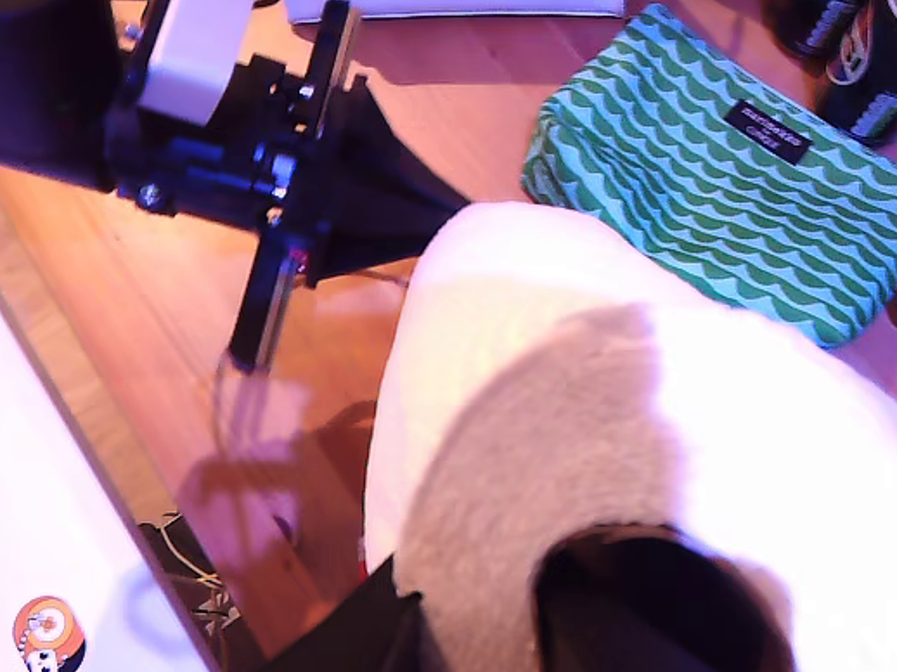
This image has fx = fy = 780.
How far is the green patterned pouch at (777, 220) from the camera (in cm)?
44.7
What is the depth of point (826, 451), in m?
0.089
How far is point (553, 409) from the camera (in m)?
0.093
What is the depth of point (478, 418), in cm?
9.4
